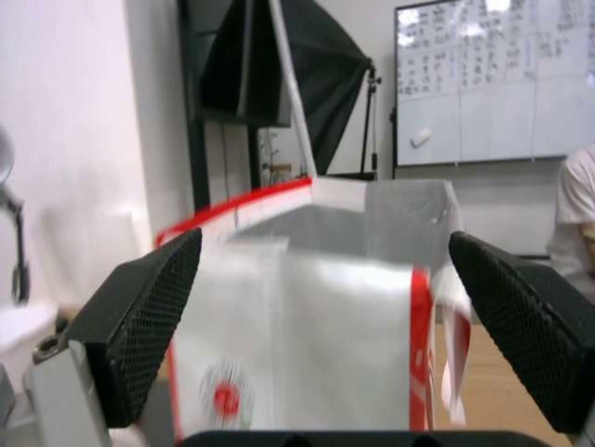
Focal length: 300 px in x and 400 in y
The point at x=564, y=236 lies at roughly 58.1 inches from the camera.
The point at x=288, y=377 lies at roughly 8.1 inches from the camera.
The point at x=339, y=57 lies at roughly 46.9 inches from the camera.
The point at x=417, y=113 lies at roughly 88.3 inches from the camera.
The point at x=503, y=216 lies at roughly 100.2 inches from the camera.
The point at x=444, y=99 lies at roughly 86.2 inches from the camera.
